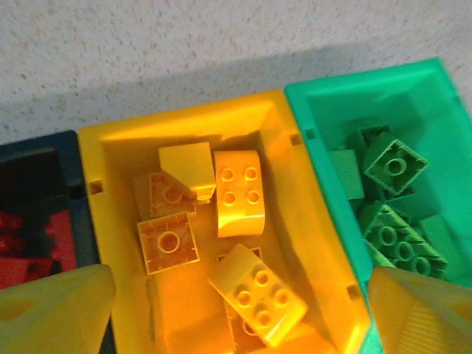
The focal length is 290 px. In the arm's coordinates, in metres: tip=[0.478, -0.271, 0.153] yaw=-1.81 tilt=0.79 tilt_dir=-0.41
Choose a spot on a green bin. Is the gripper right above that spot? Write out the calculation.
Green bin: at (368, 81)
Spot straight below the gripper: (215, 275)
Gap right in the image: about 0.091 m
Gap up in the image: about 0.120 m
Image right, in the arm's axes = (cos(yaw), sin(yaw)) = (cos(-1.81), sin(-1.81)) = (-0.237, -0.972)
Image up, in the arm's axes = (-sin(yaw), cos(yaw)) = (0.972, -0.237)
Move = gap right * image right + gap up * image up = 0.091 * (-0.237, -0.972) + 0.120 * (0.972, -0.237) = (0.095, -0.117) m
New position = tip + move = (0.478, -0.271) + (0.095, -0.117) = (0.573, -0.388) m
Distance to move = sqrt(0.095^2 + (-0.117)^2) = 0.151 m
Lined up (within 0.02 m)? 0.151 >= 0.02, so no
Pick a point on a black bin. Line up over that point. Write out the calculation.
Black bin: at (38, 147)
Spot straight below the gripper: (215, 275)
Gap right in the image: about -0.098 m
Gap up in the image: about 0.061 m
Image right, in the arm's axes = (cos(yaw), sin(yaw)) = (cos(-1.81), sin(-1.81)) = (-0.237, -0.972)
Image up, in the arm's axes = (-sin(yaw), cos(yaw)) = (0.972, -0.237)
Move = gap right * image right + gap up * image up = -0.098 * (-0.237, -0.972) + 0.061 * (0.972, -0.237) = (0.083, 0.081) m
New position = tip + move = (0.478, -0.271) + (0.083, 0.081) = (0.561, -0.190) m
Distance to move = sqrt(0.083^2 + 0.081^2) = 0.116 m
Lined up already (within 0.02 m)? 0.116 >= 0.02, so no
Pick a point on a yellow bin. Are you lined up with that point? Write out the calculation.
Yellow bin: at (185, 122)
Spot straight below the gripper: (215, 275)
Gap right in the image: about -0.024 m
Gap up in the image: about 0.085 m
Image right, in the arm's axes = (cos(yaw), sin(yaw)) = (cos(-1.81), sin(-1.81)) = (-0.237, -0.972)
Image up, in the arm's axes = (-sin(yaw), cos(yaw)) = (0.972, -0.237)
Move = gap right * image right + gap up * image up = -0.024 * (-0.237, -0.972) + 0.085 * (0.972, -0.237) = (0.088, 0.003) m
New position = tip + move = (0.478, -0.271) + (0.088, 0.003) = (0.566, -0.268) m
Distance to move = sqrt(0.088^2 + 0.003^2) = 0.088 m
Lined up (within 0.02 m)? 0.088 >= 0.02, so no
